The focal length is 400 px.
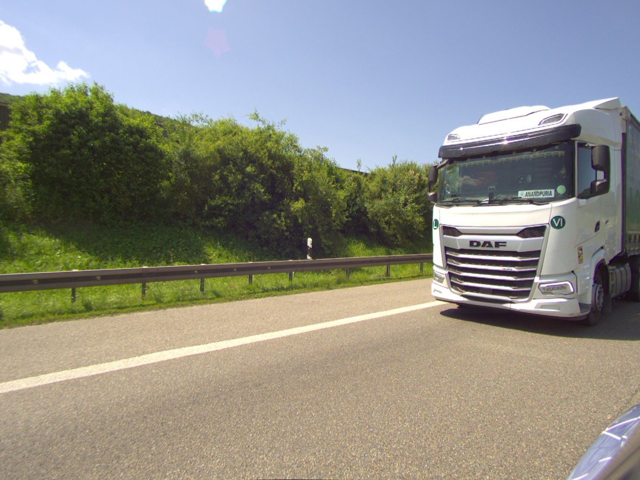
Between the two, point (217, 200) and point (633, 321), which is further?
point (217, 200)

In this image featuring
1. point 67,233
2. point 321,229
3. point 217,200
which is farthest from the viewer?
point 321,229

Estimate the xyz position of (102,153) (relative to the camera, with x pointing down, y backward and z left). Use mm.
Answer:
(-2538, -11727, 6641)

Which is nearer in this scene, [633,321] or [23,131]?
[633,321]

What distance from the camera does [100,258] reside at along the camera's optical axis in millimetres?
10355

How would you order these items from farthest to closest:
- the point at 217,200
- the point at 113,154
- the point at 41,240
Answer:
1. the point at 217,200
2. the point at 113,154
3. the point at 41,240

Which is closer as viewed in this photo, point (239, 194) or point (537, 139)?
point (537, 139)

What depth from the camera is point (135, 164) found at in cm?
1187

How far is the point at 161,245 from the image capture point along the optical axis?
11745 millimetres

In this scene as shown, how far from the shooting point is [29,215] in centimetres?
1028

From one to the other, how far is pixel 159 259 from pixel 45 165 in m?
4.10

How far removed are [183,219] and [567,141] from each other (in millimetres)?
11282

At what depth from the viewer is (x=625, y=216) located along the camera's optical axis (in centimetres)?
810

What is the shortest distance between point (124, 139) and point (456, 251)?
993 centimetres

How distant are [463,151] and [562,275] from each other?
99.9 inches

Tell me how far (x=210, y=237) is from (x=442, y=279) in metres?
8.27

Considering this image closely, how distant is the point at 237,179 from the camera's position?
45.2ft

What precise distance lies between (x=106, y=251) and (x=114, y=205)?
6.26ft

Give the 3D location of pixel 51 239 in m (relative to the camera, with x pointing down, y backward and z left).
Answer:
(-0.02, -10.17, 7.17)

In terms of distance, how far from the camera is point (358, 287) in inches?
433

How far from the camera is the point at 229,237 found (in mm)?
13543

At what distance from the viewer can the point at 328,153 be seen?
15.6 m

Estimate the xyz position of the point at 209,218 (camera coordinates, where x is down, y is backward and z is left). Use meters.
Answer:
(-0.72, -13.60, 3.85)
